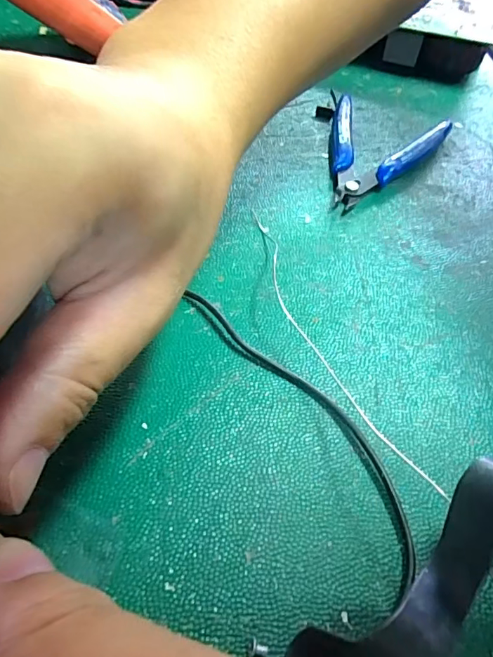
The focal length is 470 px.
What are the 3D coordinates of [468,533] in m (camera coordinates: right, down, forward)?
(0.049, 0.045, 0.103)

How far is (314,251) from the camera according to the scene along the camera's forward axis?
0.802 feet

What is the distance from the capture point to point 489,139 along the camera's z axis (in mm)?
328

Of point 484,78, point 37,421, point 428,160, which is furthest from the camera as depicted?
point 484,78

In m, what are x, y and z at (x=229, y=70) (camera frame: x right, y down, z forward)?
(-0.005, -0.078, 0.143)

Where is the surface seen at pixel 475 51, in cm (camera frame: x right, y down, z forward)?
(17.6, -21.3, 36.2)

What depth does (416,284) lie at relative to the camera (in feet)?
0.77

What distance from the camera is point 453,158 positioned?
306mm

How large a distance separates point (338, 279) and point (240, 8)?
0.12 meters

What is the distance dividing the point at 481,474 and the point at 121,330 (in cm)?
8.8

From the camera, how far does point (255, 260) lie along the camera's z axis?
237 millimetres

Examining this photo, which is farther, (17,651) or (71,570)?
(71,570)

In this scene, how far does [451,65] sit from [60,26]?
0.29 metres

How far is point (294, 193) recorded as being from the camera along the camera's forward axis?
0.895ft

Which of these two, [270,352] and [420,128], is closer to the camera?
[270,352]

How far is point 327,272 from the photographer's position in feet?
0.77

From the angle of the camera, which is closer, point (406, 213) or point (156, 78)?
point (156, 78)

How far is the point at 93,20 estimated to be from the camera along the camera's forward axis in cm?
32.0

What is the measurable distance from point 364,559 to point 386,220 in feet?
0.59

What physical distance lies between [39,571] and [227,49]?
0.14 meters

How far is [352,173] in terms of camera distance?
11.11 inches

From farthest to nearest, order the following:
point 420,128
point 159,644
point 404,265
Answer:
1. point 420,128
2. point 404,265
3. point 159,644

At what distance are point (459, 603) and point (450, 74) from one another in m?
0.40
